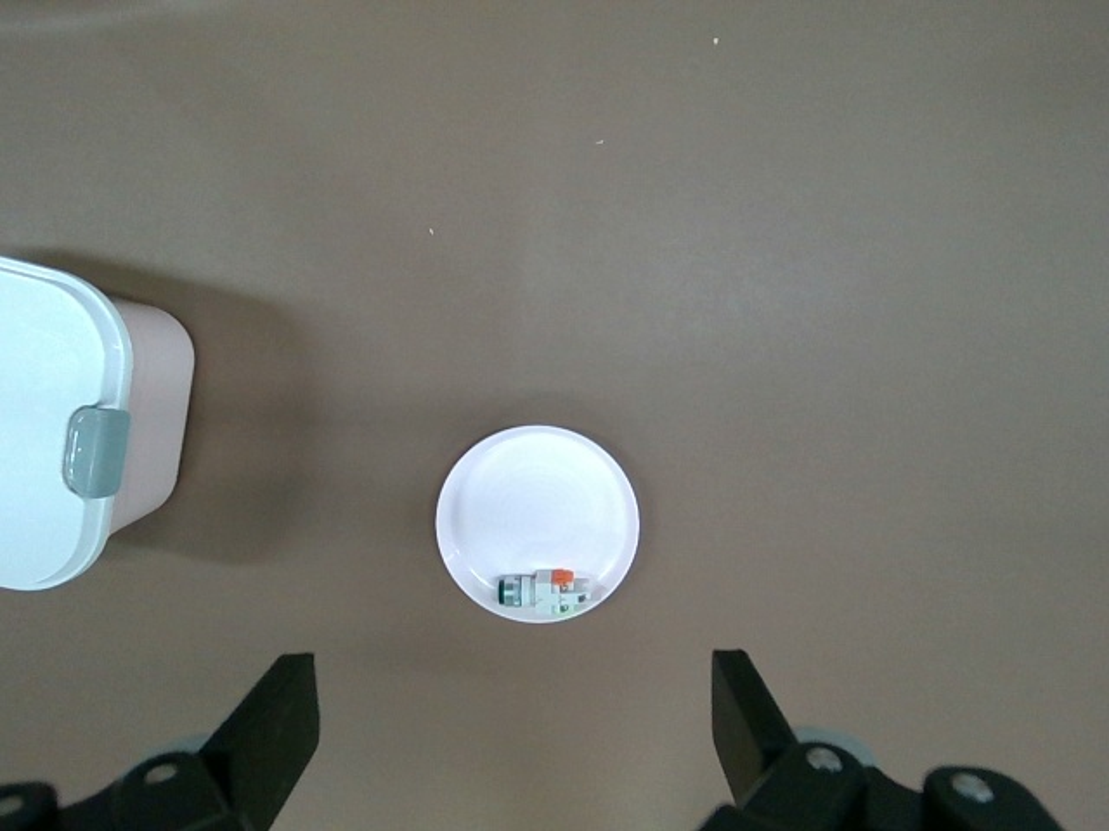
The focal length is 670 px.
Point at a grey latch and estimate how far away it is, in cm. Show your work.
Location: (97, 431)
Edge pixels: (88, 498), (101, 409)
Span in pixels = √((101 − 88)² + (498 − 409)²) = 90 px
Physical span ≈ 6.5 cm
Distance = focal length × physical span ÷ span in pixels = 670 × 6.5 ÷ 90 = 48.4 cm
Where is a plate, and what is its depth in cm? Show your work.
Location: (538, 497)
Edge pixels: (437, 524), (638, 524)
Span in pixels = 638 − 437 = 201 px
Physical span ≈ 18.4 cm
Distance = focal length × physical span ÷ span in pixels = 670 × 18.4 ÷ 201 = 61.3 cm
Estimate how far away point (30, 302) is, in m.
0.463
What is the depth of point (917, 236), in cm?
58.6
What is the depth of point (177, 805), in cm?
9.5
